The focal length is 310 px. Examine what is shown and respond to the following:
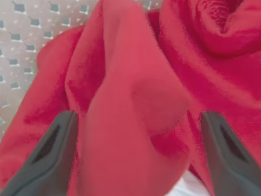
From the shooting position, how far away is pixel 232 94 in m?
0.122

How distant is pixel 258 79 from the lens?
0.389 feet

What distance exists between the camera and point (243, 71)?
0.402ft

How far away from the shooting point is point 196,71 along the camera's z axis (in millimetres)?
131
